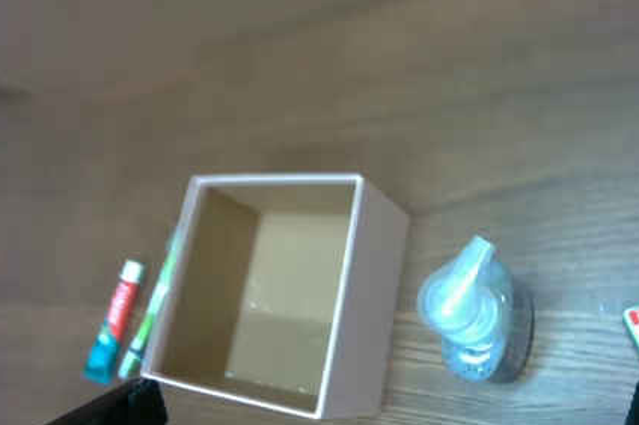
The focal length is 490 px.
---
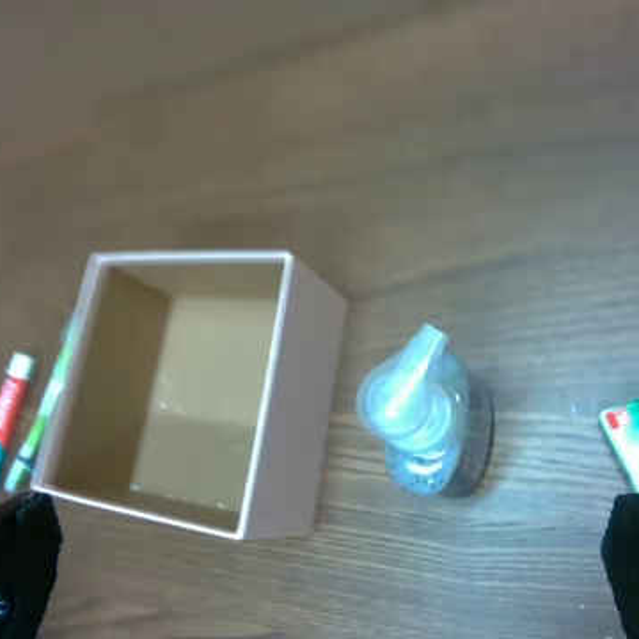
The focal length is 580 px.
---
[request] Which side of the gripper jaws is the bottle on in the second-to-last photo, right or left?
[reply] right
